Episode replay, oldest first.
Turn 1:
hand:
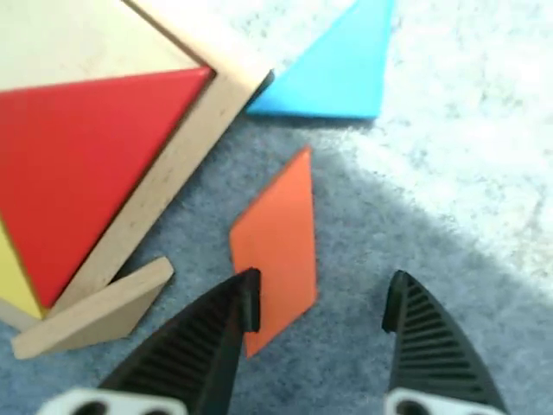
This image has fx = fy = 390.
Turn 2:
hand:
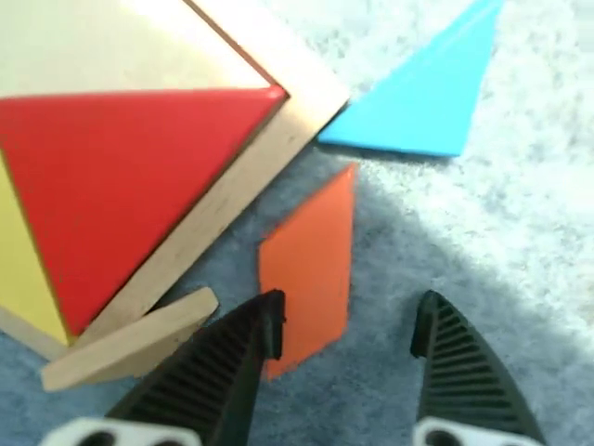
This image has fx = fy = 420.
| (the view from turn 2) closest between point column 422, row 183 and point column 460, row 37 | point column 460, row 37 |
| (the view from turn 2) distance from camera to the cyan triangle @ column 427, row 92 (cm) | 9.4 |
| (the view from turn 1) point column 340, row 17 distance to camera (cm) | 9.8 |
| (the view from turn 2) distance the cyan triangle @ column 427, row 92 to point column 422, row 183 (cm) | 2.6 |
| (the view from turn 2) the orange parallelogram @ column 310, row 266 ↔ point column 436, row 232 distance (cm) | 3.7 |
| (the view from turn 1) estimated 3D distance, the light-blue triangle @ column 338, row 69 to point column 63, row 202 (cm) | 8.4 |
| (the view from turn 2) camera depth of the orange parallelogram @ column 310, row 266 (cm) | 11.8 |
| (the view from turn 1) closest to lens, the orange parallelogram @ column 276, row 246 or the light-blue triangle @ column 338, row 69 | light-blue triangle |
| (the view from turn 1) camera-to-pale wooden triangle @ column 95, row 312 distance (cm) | 12.0 |
